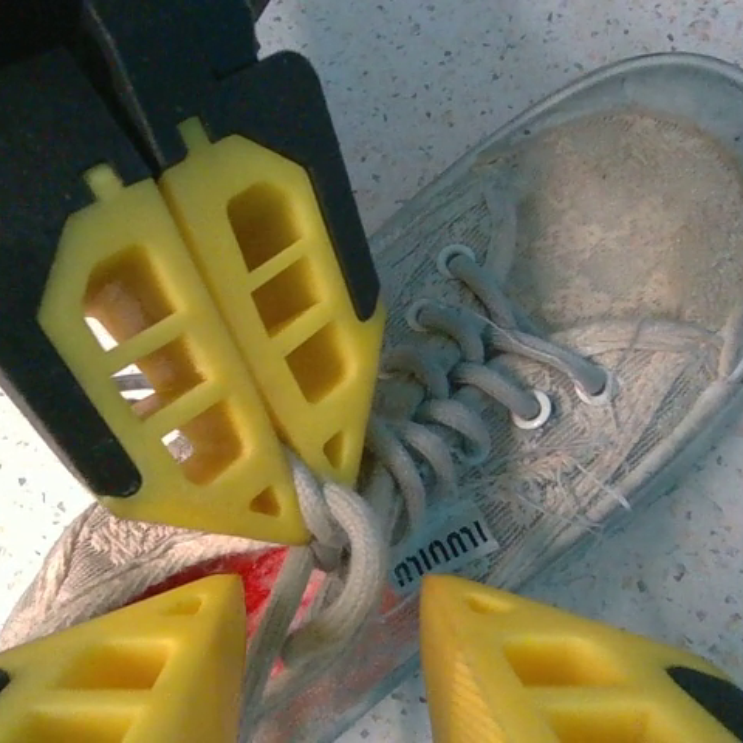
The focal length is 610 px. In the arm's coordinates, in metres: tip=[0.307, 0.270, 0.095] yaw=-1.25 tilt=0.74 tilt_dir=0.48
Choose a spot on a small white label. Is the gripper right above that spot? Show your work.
Small white label: at (445, 548)
Spot straight below the gripper: (338, 598)
Offset right in the image ≈ 0.019 m
Offset up in the image ≈ 0.007 m
Image right, in the arm's axes = (cos(yaw), sin(yaw)) = (cos(-1.25), sin(-1.25)) = (0.315, -0.949)
Image up, in the arm's axes = (-sin(yaw), cos(yaw)) = (0.949, 0.315)
Move = offset right × image right + offset up × image up = 0.019 × (0.315, -0.949) + 0.007 × (0.949, 0.315) = (0.013, -0.016) m
Target = tip + move = (0.307, 0.270) + (0.013, -0.016) = (0.320, 0.254) m
Length of the move = √(0.013² + (-0.016)²) = 0.021 m
Lined up (within 0.02 m)? 0.021 ≥ 0.02, so no
